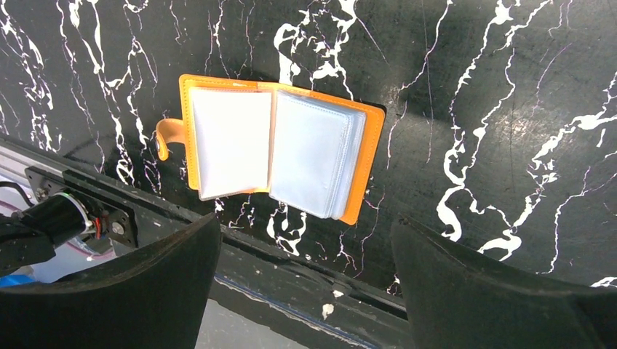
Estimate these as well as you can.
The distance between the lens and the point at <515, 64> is 7.1 in.
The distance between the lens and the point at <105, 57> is 11.8 in.
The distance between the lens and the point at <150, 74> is 11.4 in.
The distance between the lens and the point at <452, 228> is 9.7 in.
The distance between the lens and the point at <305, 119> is 9.2 in.
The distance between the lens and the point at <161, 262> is 3.5 in.
